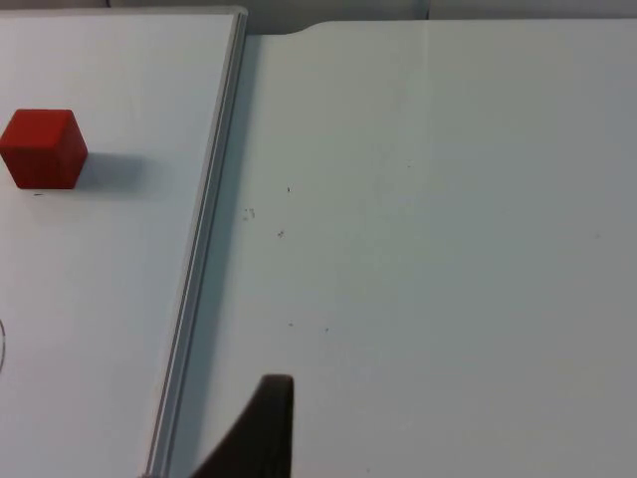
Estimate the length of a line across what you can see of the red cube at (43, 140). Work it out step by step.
Physical span ≈ 6.7 cm
Edges: (43, 110), (43, 188)
Span in the image = 188 - 110 = 78 px
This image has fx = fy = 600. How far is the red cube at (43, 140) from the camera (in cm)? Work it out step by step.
Distance from the camera = focal length × physical span / span in the image = 600 × 6.7 / 78 = 51.5 cm
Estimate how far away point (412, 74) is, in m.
0.656
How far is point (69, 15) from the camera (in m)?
0.739
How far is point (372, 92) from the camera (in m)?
0.637
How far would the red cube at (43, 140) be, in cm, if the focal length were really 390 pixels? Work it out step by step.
Distance from the camera = focal length × physical span / span in the image = 390 × 6.7 / 78 = 33.5 cm
